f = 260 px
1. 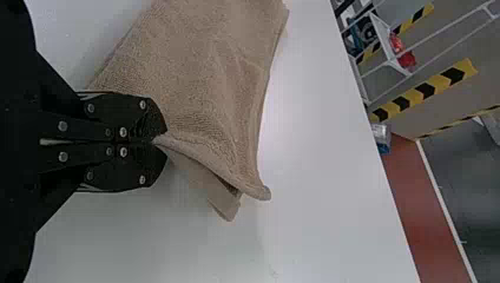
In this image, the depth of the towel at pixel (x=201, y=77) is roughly 275 millimetres.
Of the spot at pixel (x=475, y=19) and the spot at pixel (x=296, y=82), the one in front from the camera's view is the spot at pixel (x=296, y=82).
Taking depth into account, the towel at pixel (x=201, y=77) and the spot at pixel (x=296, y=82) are 175 millimetres apart.
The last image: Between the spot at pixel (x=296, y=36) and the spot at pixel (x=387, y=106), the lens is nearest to the spot at pixel (x=296, y=36).
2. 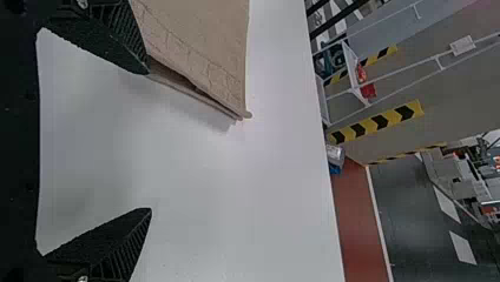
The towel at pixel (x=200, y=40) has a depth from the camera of 316 millimetres.
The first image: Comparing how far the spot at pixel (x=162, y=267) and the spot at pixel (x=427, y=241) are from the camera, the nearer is the spot at pixel (x=162, y=267).
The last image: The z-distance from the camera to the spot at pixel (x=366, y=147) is 2457 millimetres.
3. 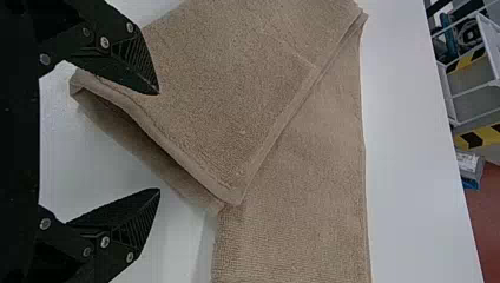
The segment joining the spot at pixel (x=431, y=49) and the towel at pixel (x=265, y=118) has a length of 422 millimetres.
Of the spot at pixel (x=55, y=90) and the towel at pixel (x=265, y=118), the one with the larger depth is the towel at pixel (x=265, y=118).
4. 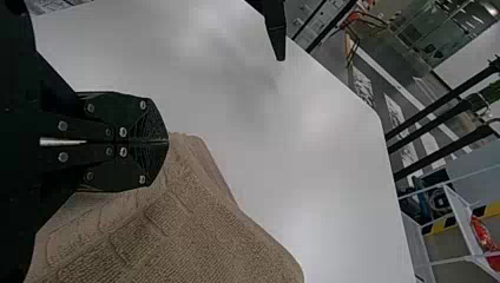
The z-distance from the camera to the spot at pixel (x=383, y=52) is 6417 millimetres.
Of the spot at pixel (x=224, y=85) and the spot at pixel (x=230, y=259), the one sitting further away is the spot at pixel (x=224, y=85).
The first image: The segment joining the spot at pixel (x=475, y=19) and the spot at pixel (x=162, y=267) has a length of 2437 millimetres.
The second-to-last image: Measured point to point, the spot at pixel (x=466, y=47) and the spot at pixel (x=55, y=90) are 2692 millimetres apart.
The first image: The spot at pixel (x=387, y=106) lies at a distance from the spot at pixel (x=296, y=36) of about 2011 millimetres.
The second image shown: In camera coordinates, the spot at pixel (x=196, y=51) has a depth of 300 millimetres.
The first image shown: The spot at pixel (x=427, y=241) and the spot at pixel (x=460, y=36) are 1548 millimetres apart.
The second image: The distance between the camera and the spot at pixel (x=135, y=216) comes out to 173 millimetres.
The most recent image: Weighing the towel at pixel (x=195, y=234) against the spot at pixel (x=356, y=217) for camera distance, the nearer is the towel at pixel (x=195, y=234).
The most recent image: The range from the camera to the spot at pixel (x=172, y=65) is 344 millimetres.
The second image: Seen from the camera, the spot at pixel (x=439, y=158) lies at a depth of 5644 millimetres.
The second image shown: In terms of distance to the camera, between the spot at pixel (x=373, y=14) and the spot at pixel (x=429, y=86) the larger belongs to the spot at pixel (x=373, y=14).
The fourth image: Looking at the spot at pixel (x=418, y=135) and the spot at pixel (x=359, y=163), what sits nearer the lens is the spot at pixel (x=359, y=163).
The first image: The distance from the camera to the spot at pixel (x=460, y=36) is 1821 millimetres.
